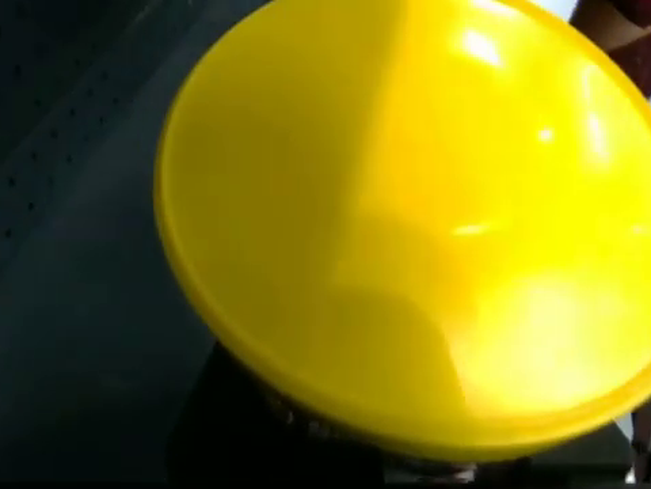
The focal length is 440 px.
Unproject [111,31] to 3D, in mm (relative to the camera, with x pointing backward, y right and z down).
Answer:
(-394, -184, -182)

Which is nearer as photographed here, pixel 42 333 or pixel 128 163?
pixel 42 333

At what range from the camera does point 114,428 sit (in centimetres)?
24.6

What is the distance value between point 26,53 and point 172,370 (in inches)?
9.37

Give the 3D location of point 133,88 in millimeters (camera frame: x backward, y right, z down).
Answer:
(-427, -179, -145)

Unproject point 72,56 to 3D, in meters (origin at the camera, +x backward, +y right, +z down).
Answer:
(-0.354, -0.195, -0.145)

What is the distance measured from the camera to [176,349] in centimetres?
27.4

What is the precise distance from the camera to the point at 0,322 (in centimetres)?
28.2

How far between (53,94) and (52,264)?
129 millimetres

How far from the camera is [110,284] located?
0.300 m

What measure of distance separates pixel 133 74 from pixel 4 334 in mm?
261

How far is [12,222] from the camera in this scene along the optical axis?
0.313 m

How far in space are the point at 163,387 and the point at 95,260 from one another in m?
0.111

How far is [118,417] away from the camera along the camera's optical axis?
249mm

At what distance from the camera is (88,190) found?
0.355 m

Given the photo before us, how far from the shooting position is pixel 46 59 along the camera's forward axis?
13.00 inches

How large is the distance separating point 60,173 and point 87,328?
14.2cm

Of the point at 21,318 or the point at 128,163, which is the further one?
the point at 128,163

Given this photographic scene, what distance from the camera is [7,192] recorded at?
308 millimetres

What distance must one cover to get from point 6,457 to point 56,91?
0.824ft

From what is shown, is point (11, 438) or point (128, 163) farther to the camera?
point (128, 163)
